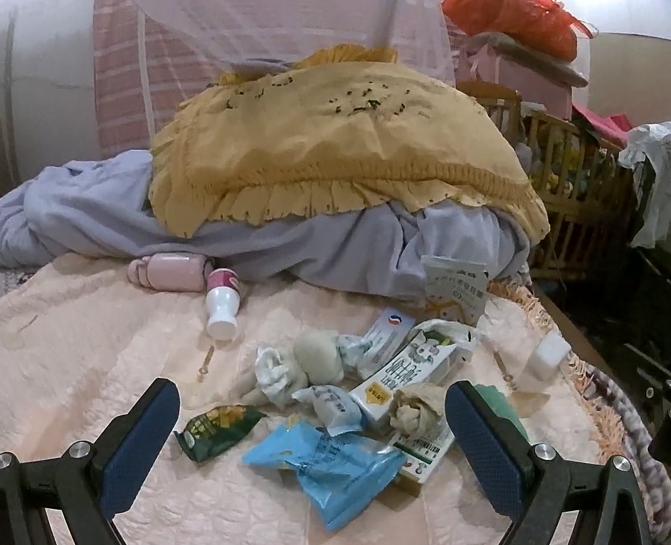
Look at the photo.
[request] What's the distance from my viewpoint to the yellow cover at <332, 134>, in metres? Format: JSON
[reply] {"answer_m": 0.432}
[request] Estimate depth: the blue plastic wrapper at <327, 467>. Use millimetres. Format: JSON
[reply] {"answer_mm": 223}
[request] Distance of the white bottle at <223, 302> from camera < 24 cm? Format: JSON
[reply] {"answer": false}
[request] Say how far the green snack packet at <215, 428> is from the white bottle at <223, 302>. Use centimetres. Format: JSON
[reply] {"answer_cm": 18.5}
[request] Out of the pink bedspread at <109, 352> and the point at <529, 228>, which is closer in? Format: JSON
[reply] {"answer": "pink bedspread at <109, 352>"}
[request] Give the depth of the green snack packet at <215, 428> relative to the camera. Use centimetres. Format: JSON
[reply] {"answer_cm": 26.9}
